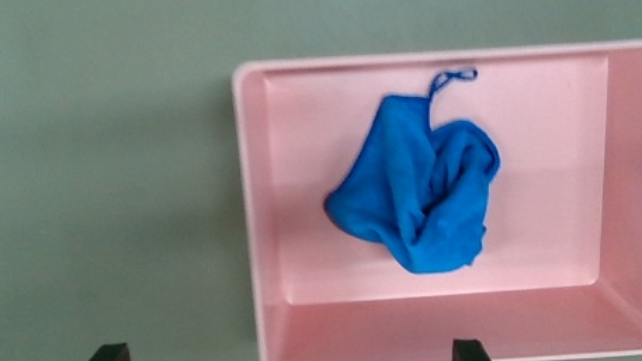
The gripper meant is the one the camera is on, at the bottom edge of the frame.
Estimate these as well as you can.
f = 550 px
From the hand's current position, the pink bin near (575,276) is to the right.
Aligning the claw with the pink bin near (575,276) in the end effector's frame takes 249 mm right and 98 mm down.
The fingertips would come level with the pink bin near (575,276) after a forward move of 339 mm.
